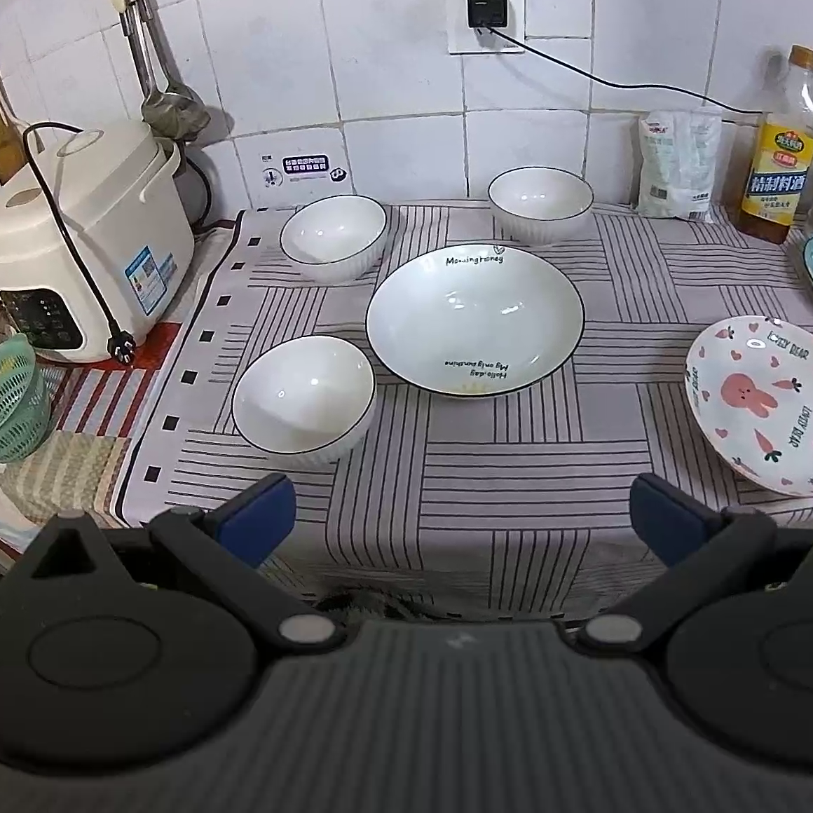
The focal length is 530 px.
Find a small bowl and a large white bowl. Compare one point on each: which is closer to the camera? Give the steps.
Small bowl: pixel (331, 240), depth ~ 57.7 cm
Large white bowl: pixel (464, 319), depth ~ 51.7 cm
Comparison: 51.7 < 57.7
Answer: large white bowl
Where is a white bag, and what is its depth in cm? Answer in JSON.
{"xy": [678, 142], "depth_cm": 54.9}
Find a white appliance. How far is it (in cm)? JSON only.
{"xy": [109, 177], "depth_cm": 41.4}
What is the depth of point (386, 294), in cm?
50.4
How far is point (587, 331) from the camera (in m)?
0.498
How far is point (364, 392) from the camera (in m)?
0.407
